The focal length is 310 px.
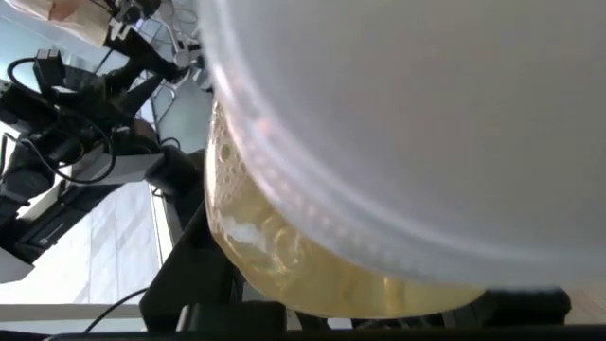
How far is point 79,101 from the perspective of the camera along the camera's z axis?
482 millimetres

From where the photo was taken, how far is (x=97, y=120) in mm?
499

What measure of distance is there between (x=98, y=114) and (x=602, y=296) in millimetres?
685

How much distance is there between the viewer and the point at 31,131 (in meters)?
0.45

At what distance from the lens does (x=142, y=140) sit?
0.55m

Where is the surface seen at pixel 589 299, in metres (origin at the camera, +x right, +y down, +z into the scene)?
(0.281, 0.128, 0.299)

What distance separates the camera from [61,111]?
18.39 inches

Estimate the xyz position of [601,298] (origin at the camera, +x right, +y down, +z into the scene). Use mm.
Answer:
(288, 125, 294)

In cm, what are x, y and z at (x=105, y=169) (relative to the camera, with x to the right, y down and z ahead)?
(-32.9, 0.0, 51.4)

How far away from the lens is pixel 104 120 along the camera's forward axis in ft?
1.66

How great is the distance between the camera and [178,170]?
62.8cm

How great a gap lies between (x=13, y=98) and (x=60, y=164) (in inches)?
4.36

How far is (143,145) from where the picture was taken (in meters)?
0.55

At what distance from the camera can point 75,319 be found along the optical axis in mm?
1562

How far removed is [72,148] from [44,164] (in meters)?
0.04

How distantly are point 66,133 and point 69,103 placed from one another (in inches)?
1.81
